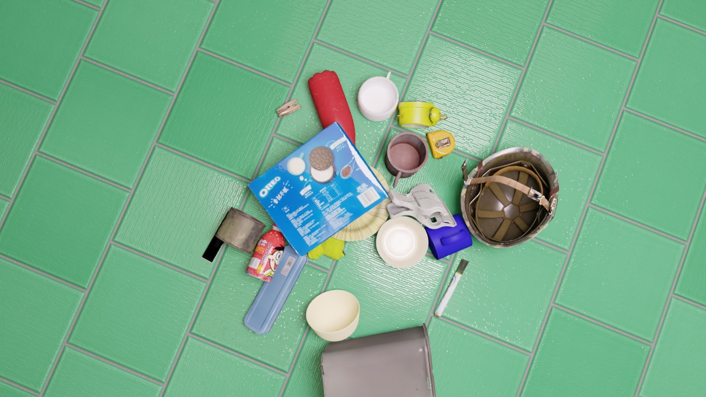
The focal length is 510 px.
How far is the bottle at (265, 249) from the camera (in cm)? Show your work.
Endpoints: (278, 227), (256, 277)
True size ≈ 12.3 cm
Size in the image = √((278 − 256)² + (277 − 227)²) = 55 px
Depth = focal length × true size ÷ size in the image = 510 × 12.3 ÷ 55 = 114.1 cm
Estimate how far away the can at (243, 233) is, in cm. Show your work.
Endpoints: (222, 221), (258, 239)
True size ≈ 9.1 cm
Size in the image = √((258 − 222)² + (239 − 221)²) = 40 px
Depth = focal length × true size ÷ size in the image = 510 × 9.1 ÷ 40 = 116.0 cm
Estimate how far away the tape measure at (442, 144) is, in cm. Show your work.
Endpoints: (437, 130), (445, 155)
True size ≈ 6.3 cm
Size in the image = √((445 − 437)² + (155 − 130)²) = 26 px
Depth = focal length × true size ÷ size in the image = 510 × 6.3 ÷ 26 = 123.6 cm
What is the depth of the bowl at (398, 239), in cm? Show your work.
Endpoints: (375, 242), (428, 242)
True size ≈ 12.0 cm
Size in the image = 428 − 375 = 53 px
Depth = focal length × true size ÷ size in the image = 510 × 12.0 ÷ 53 = 115.5 cm
